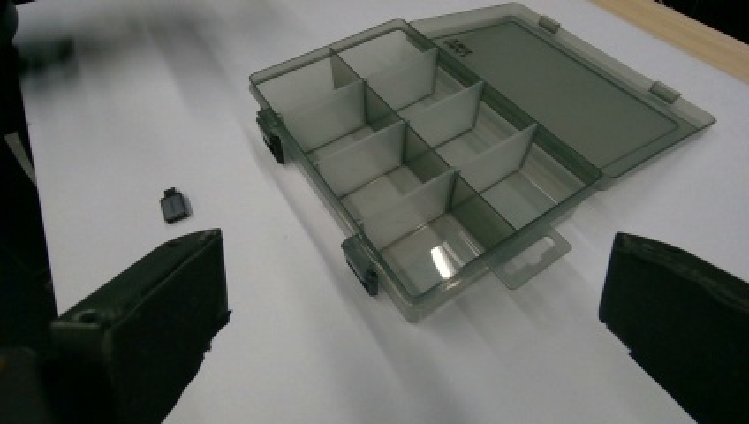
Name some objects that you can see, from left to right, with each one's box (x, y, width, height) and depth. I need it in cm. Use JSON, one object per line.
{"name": "small black USB adapter", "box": [161, 187, 28, 37], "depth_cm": 25.0}
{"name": "clear plastic compartment box", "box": [249, 4, 466, 318], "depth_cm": 27.3}

